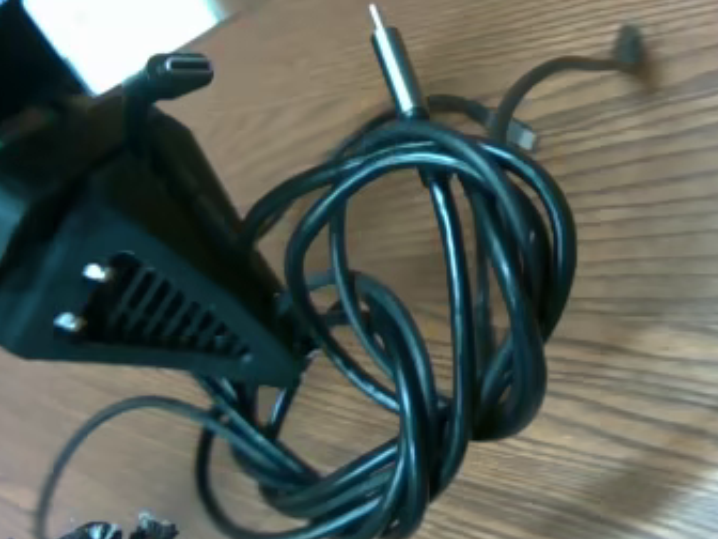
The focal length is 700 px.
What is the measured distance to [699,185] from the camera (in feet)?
0.80

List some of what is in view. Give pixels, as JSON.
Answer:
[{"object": "cables", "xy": [424, 332]}]

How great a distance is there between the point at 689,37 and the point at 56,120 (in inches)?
9.03

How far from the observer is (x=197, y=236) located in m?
0.20

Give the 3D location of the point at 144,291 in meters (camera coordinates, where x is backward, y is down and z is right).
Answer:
(-0.202, 0.007, -0.058)

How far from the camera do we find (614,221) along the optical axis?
26.6 centimetres

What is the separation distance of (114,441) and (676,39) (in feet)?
1.35

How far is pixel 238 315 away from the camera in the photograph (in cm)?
20.1

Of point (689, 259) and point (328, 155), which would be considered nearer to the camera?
point (689, 259)

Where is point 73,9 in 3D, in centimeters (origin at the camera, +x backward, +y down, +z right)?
(-15.3, -5.2, -5.7)

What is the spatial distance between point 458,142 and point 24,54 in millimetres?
104

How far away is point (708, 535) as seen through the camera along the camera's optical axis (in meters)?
0.21

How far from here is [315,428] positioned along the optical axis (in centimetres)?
34.8

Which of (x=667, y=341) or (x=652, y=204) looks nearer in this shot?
(x=667, y=341)

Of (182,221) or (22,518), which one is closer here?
(182,221)

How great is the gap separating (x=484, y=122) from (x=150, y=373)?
0.908 ft

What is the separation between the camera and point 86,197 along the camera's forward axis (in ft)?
0.58

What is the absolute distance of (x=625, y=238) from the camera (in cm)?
26.0
